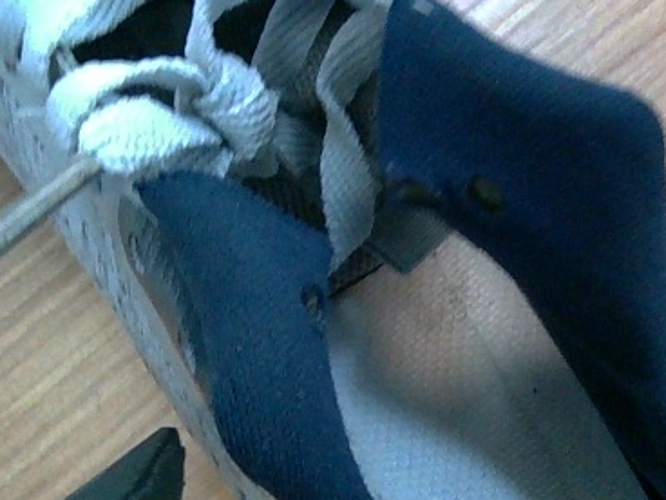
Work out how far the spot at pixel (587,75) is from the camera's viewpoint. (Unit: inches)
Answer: 7.4
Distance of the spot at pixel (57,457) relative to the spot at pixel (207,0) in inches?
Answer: 5.1
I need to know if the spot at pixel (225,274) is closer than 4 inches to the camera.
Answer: Yes.
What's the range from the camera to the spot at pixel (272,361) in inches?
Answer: 3.0
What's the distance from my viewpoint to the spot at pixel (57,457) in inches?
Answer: 7.2
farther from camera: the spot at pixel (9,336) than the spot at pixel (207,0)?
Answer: Yes.
